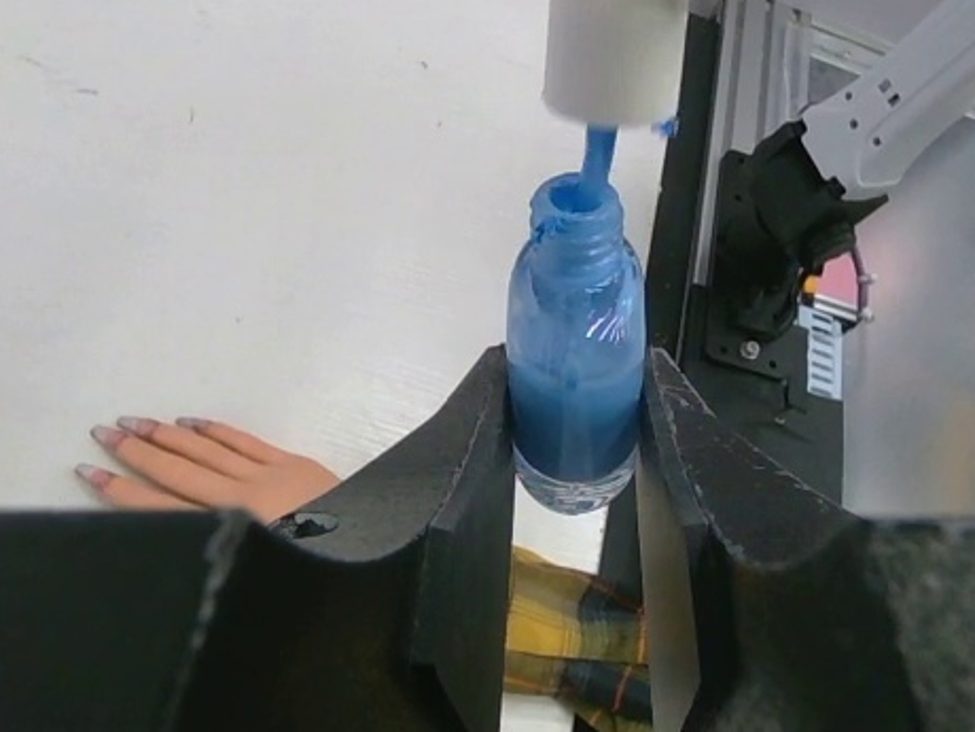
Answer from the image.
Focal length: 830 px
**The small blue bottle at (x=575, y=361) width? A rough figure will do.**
0.02 m

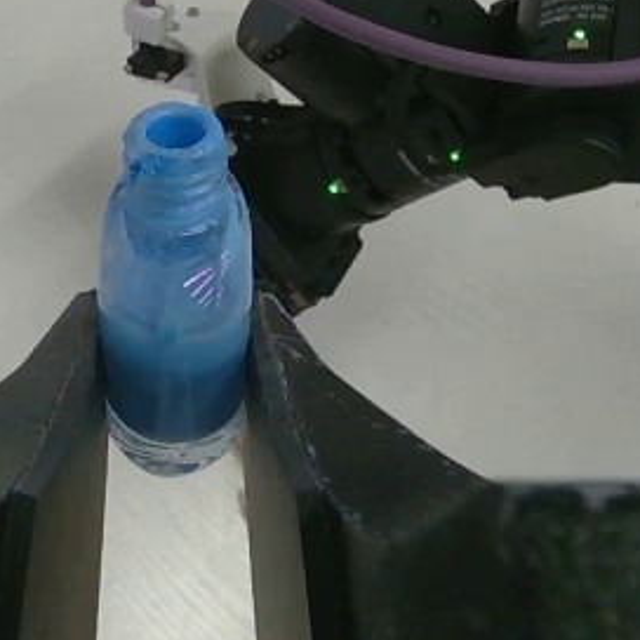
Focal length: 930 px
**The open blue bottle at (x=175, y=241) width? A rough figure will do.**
0.02 m

